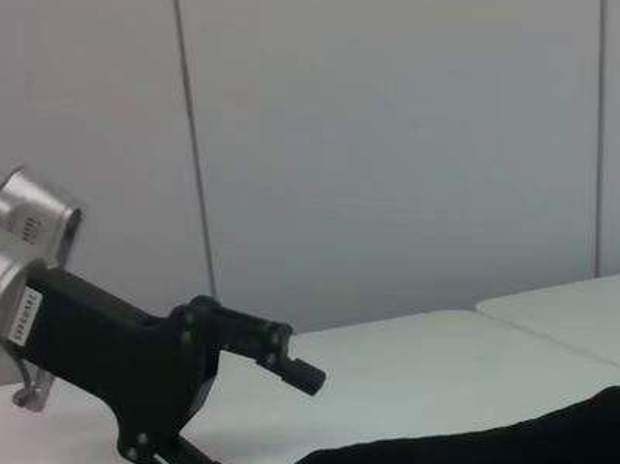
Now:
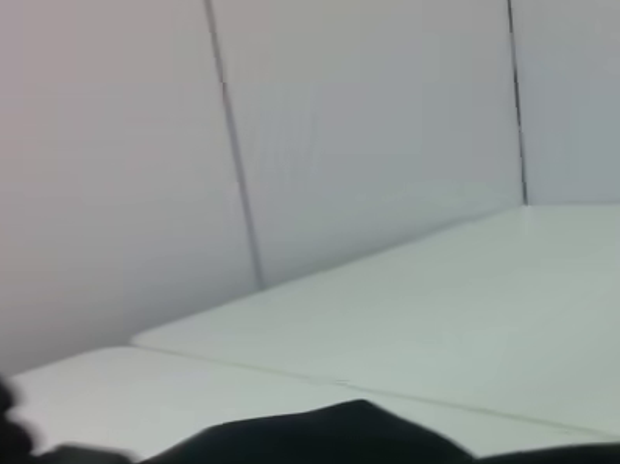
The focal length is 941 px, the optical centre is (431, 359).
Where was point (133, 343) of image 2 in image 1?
[475, 308]
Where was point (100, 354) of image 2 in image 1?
[447, 314]
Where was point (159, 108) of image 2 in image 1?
[539, 86]
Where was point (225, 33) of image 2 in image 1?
[615, 17]
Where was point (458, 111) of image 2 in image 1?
out of view
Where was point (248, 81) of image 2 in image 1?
out of view
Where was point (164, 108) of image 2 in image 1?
[543, 87]
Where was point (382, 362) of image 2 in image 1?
out of view
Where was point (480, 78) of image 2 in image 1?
out of view
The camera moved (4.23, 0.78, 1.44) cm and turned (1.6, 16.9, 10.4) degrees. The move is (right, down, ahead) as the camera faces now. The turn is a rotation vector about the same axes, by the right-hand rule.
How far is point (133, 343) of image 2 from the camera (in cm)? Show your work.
Same point in image 1: (475, 308)
Lens distortion: small
Corrected for the turn = (475, 308) rotated by (-1.6, -16.9, -10.4) degrees = (186, 352)
Disparity in x = 186 - 133 = 53 px
Pixels from centre = 186 - 431 = -245 px
Depth = (focal length × move right - pixels from centre × move ahead) / disparity = (941 × 4.23 - (-245) × 1.44) / 53 = (3980.43 - (-352.8)) / 53 = 4333.23 / 53 = 81.8 cm
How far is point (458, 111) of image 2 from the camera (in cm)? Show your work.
Same point in image 1: out of view, so can't triangulate
Estimated depth ≈ 111.5 cm
